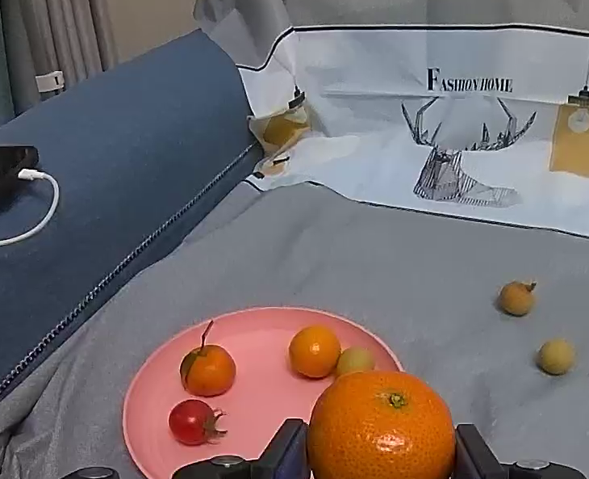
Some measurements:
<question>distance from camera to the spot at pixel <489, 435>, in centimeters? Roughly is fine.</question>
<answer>The spot at pixel <489, 435> sits about 37 cm away.</answer>
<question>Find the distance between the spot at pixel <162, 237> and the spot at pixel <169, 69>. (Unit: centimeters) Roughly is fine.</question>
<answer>Straight line: 22 cm.</answer>
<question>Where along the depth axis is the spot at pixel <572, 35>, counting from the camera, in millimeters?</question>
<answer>Estimated at 639 mm.</answer>
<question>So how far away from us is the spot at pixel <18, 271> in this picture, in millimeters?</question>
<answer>Looks like 436 mm.</answer>
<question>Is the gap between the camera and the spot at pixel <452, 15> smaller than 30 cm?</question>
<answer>No</answer>
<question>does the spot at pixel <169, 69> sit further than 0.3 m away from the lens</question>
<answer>Yes</answer>
